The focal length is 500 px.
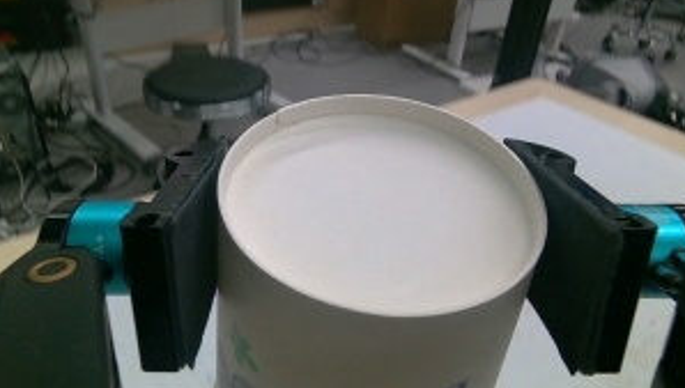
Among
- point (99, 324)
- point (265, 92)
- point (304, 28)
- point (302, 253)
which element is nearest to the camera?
point (99, 324)

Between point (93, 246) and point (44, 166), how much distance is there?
1686mm

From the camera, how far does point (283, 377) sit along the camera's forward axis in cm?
7.8

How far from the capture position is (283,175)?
93 mm

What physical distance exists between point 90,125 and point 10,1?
3.294ft

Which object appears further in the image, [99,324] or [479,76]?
[479,76]

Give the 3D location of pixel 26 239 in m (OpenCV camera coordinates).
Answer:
(-0.282, 0.041, 0.432)

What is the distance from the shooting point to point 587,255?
0.264 feet

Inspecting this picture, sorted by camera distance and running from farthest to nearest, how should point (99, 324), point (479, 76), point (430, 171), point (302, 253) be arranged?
point (479, 76), point (430, 171), point (302, 253), point (99, 324)

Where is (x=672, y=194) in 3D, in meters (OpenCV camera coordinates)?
(0.354, -0.001, 0.549)

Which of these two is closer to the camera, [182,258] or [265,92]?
[182,258]

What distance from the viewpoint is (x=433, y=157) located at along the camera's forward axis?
10.2 cm

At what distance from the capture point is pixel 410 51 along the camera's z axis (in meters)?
2.674

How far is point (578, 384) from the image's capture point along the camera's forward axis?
1.130 feet

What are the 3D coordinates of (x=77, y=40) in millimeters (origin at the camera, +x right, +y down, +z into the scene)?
(-1357, -787, 2442)

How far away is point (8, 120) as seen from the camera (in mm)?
1416

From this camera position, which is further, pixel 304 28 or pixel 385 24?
pixel 304 28

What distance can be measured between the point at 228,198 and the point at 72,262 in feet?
0.087

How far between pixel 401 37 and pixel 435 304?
2.808 metres

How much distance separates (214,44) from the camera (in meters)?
2.005

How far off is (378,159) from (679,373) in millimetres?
58

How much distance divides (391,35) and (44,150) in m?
1.829

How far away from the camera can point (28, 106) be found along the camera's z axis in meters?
1.437
